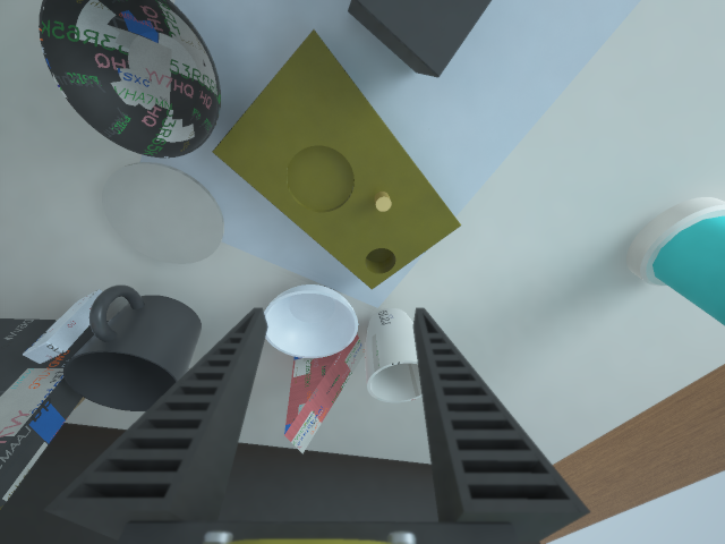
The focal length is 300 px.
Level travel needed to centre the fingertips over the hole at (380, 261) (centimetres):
6.6 centimeters
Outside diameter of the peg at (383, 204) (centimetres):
1.1 centimeters
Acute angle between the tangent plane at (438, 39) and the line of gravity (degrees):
90 deg
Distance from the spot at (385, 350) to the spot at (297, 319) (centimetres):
10.3 centimeters
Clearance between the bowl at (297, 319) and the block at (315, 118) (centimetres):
2.3 centimeters
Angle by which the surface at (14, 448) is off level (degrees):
90 deg
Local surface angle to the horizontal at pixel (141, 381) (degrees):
85 deg
